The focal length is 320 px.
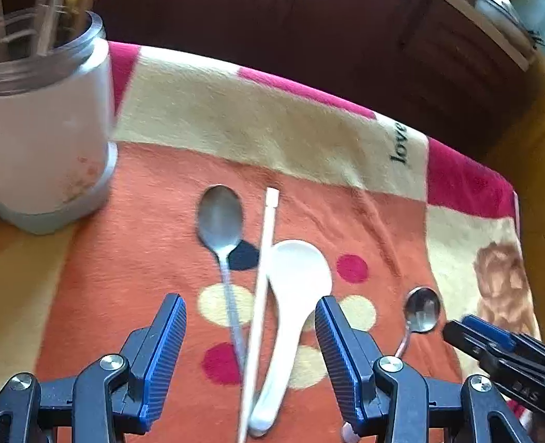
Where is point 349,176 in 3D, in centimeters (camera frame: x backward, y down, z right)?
(-31.6, -4.6, 7.8)

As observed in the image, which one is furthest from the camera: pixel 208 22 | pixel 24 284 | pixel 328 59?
pixel 328 59

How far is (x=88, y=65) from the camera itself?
0.427 ft

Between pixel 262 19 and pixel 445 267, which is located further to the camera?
pixel 262 19

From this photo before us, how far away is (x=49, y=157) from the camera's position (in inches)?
5.59

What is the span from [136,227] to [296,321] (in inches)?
5.10

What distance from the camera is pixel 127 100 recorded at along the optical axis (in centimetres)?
24.6

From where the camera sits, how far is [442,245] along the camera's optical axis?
1.119 ft

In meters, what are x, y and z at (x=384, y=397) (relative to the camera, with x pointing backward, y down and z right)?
(-0.073, 0.047, 0.031)

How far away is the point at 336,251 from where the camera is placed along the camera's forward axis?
273 millimetres

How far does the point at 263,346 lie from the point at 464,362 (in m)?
0.213

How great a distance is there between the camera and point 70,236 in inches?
7.40

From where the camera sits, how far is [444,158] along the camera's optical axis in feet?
1.208

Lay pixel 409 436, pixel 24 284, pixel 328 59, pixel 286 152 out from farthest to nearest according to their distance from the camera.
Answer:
pixel 328 59
pixel 286 152
pixel 24 284
pixel 409 436

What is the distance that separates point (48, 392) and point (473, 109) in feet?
4.343

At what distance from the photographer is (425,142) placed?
1.179 ft

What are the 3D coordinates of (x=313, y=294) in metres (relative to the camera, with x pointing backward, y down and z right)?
(-0.234, 0.054, 0.031)

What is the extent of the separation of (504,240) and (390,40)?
2.383 ft

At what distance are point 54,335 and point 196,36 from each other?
93.0 cm

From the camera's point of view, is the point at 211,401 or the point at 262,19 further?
the point at 262,19

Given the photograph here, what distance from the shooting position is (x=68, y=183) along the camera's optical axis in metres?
0.164

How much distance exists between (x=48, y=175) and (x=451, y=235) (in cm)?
40.8

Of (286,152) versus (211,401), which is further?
(286,152)
